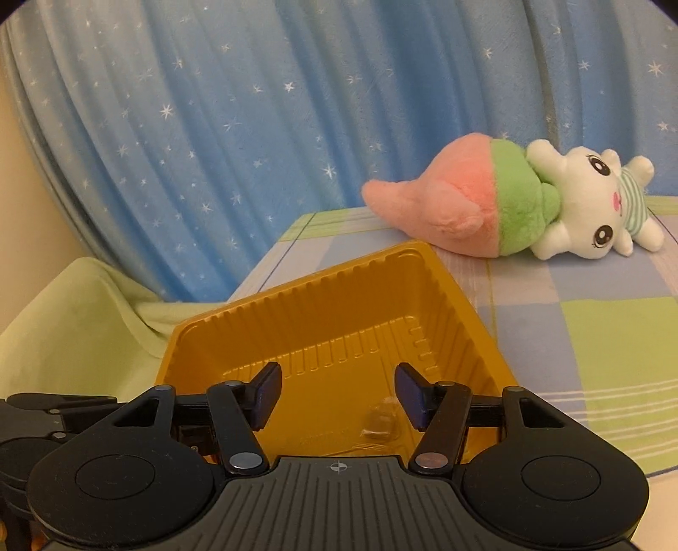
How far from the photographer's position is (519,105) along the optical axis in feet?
1.14

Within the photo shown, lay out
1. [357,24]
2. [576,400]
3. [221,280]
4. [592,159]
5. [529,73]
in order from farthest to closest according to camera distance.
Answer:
[221,280]
[357,24]
[529,73]
[592,159]
[576,400]

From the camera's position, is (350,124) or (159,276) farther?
(159,276)

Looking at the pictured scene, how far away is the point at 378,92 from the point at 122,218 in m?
0.92

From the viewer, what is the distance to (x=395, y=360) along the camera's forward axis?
0.28 metres

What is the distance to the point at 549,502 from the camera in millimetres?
38

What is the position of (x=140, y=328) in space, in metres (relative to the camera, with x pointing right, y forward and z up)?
(-0.719, 0.985, -0.128)

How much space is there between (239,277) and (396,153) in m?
0.55

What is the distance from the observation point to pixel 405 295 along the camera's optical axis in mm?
298

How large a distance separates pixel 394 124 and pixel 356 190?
0.497 feet

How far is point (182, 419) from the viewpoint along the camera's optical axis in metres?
0.08

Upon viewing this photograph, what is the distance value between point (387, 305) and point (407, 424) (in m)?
0.12

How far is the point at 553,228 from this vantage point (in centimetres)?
27.2

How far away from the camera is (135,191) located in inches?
31.16

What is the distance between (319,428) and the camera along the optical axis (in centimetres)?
24.7

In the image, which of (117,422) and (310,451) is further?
(310,451)

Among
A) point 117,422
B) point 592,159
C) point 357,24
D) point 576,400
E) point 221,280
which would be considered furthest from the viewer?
point 221,280

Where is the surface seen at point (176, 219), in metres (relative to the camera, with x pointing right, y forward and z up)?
(-0.496, 0.863, 0.223)

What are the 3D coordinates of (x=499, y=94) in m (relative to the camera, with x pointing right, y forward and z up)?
(0.233, 0.348, 0.286)

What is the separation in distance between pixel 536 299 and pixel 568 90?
367mm

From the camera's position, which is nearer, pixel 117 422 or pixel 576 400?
pixel 117 422

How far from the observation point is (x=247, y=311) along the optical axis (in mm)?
303

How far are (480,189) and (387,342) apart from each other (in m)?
0.17
